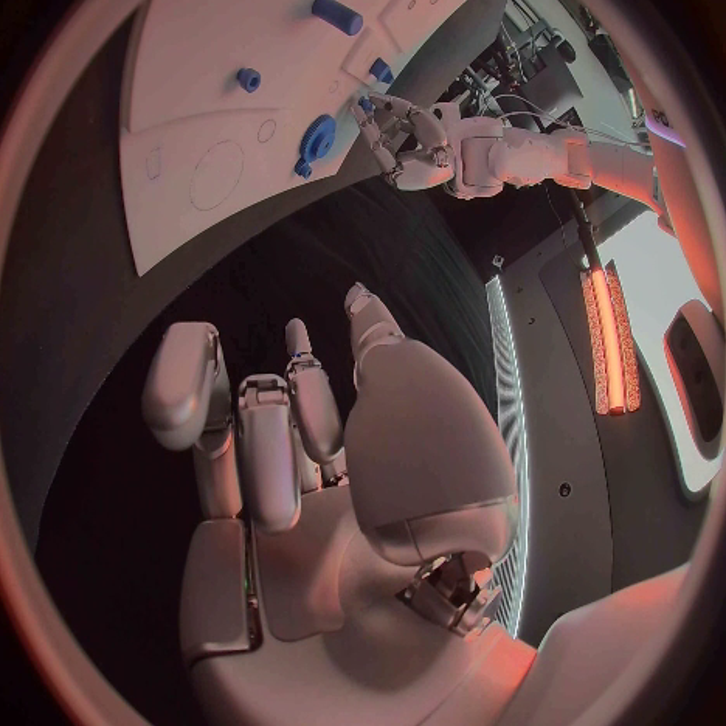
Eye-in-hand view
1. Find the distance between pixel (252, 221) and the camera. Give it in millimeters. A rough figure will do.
277
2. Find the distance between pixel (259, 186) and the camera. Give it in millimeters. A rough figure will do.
209
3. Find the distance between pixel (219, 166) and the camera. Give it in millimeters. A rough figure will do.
132
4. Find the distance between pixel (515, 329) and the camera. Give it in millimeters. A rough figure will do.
2121
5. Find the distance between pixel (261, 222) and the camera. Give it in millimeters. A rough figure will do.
304
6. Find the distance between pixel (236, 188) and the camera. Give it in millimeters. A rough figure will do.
175
